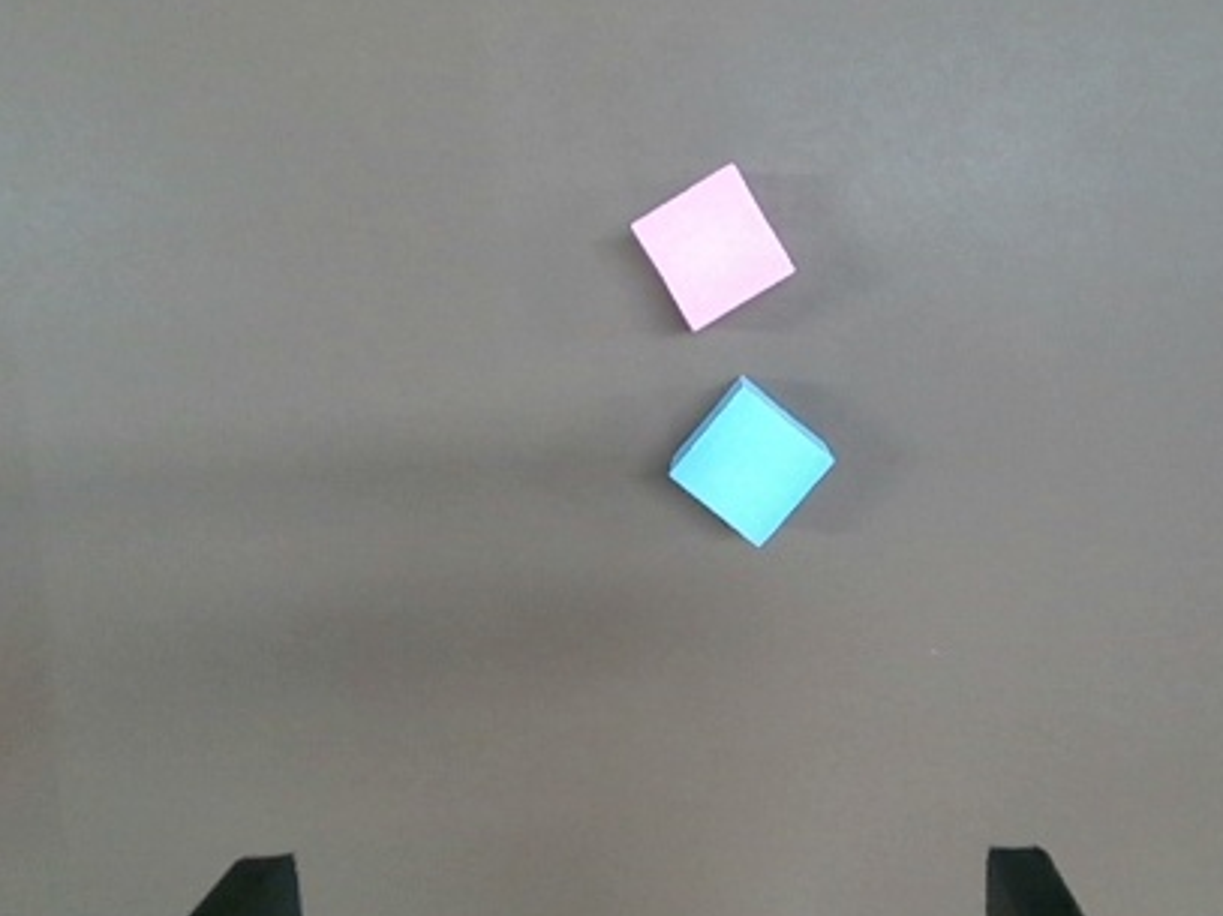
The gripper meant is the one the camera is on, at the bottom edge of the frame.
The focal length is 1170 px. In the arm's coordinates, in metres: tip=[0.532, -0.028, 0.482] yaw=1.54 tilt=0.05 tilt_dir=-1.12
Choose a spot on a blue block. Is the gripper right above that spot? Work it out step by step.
Blue block: pixel (752, 461)
Spot straight below the gripper: (727, 451)
Error right in the picture ≈ 0.013 m
Error up in the picture ≈ -0.005 m
Picture right, in the arm's axes = (cos(yaw), sin(yaw)) = (cos(1.54), sin(1.54)) = (0.031, 1.000)
Picture up, in the arm's axes = (-sin(yaw), cos(yaw)) = (-1.000, 0.031)
Move = error right × picture right + error up × picture up = 0.013 × (0.031, 1.000) + (-0.005) × (-1.000, 0.031) = (0.005, 0.013) m
Target = tip + move = (0.532, -0.028) + (0.005, 0.013) = (0.537, -0.015) m
Length of the move = √(0.005² + 0.013²) = 0.014 m
Lined up (within 0.02 m)? 0.014 < 0.02, so yes
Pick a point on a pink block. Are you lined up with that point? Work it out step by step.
Pink block: pixel (710, 247)
Spot straight below the gripper: (727, 451)
Error right in the picture ≈ -0.007 m
Error up in the picture ≈ 0.102 m
Picture right, in the arm's axes = (cos(yaw), sin(yaw)) = (cos(1.54), sin(1.54)) = (0.031, 1.000)
Picture up, in the arm's axes = (-sin(yaw), cos(yaw)) = (-1.000, 0.031)
Move = error right × picture right + error up × picture up = -0.007 × (0.031, 1.000) + 0.102 × (-1.000, 0.031) = (-0.102, -0.004) m
Target = tip + move = (0.532, -0.028) + (-0.102, -0.004) = (0.430, -0.032) m
Length of the move = √((-0.102)² + (-0.004)²) = 0.102 m
Lined up (within 0.02 m)? 0.102 ≥ 0.02, so no
